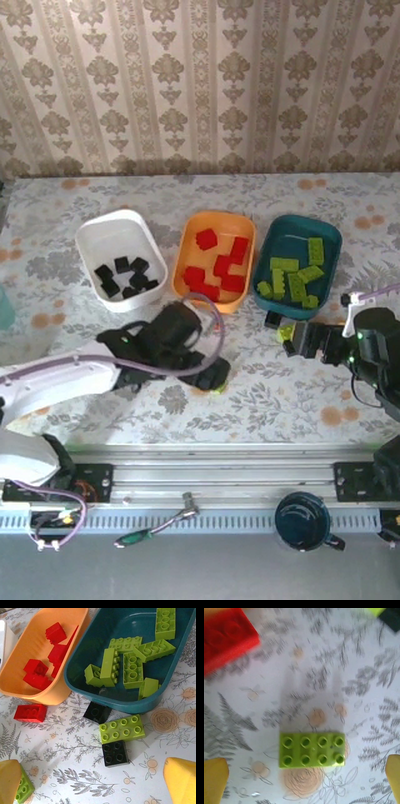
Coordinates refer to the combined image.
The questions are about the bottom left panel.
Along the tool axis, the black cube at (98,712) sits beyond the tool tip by 16.0 centimetres.
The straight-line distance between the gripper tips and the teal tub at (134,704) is 11.8 centimetres.
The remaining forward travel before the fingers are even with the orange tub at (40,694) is 17.8 centimetres.
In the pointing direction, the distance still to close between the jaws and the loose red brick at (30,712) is 21.4 centimetres.
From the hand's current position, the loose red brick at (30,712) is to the left.
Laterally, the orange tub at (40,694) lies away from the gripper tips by 8.2 centimetres left.
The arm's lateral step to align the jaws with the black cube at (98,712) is 1.3 centimetres right.
